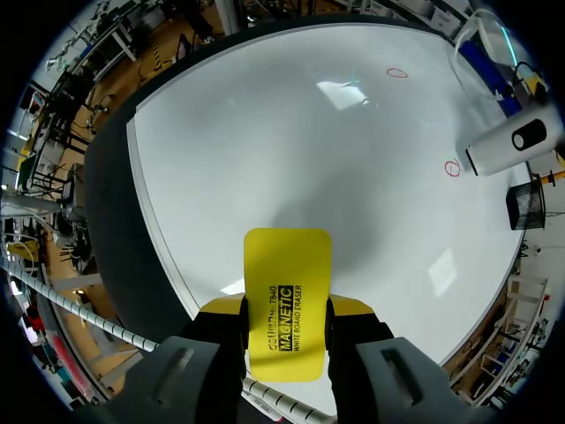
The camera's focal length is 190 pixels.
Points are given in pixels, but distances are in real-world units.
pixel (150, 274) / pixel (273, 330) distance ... 0.161 m
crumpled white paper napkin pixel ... Crumpled white paper napkin not found
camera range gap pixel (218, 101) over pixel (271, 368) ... 0.092 m
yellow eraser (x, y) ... (287, 266)
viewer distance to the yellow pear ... No yellow pear in this image
